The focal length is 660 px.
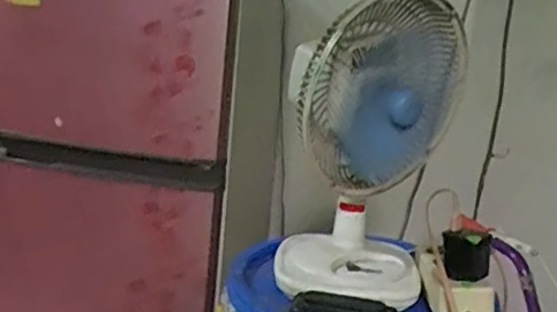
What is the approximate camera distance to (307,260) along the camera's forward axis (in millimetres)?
738

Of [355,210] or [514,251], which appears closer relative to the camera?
[355,210]

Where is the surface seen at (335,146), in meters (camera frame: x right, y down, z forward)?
(0.063, -0.010, 0.733)

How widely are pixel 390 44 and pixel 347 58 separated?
47 millimetres

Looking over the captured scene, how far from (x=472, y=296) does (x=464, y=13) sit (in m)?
1.239

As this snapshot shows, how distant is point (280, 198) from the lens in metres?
1.708

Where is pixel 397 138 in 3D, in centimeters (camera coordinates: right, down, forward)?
(13.0, -1.9, 72.1)

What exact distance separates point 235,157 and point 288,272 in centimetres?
80.7

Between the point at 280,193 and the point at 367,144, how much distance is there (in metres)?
0.980

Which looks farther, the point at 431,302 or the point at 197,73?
the point at 197,73

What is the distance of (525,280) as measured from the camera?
1.175 metres

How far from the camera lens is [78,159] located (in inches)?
58.77

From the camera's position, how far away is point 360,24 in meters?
0.687

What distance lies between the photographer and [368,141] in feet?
2.360

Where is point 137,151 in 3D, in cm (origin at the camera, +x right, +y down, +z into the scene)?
(-32.9, -1.1, 156.3)

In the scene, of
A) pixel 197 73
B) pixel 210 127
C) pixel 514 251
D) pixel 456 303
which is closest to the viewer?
pixel 456 303

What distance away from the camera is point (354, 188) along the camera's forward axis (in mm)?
736

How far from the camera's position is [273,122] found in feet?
5.087

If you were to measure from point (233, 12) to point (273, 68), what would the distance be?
189 millimetres

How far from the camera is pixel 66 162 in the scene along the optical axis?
1511 mm

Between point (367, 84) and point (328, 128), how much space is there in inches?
2.86

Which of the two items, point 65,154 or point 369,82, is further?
point 65,154

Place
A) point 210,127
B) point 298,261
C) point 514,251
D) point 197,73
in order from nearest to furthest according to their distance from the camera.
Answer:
point 298,261 → point 514,251 → point 197,73 → point 210,127
